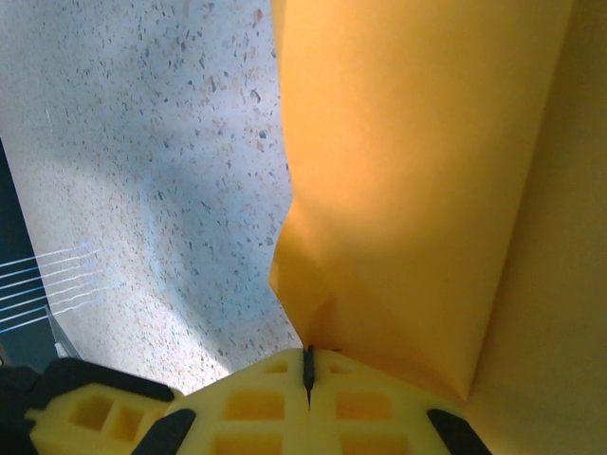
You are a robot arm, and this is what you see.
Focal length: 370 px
The distance between the lens and the spot at (x=376, y=47) is 0.070 meters.
The paper near (x=417, y=189) is at a depth of 0.072 meters.
Checking the spot at (x=247, y=59) against the spot at (x=551, y=421), the farther from the camera turns out to be the spot at (x=247, y=59).
Of the spot at (x=54, y=34) and the spot at (x=296, y=392), the one nearer the lens is the spot at (x=296, y=392).
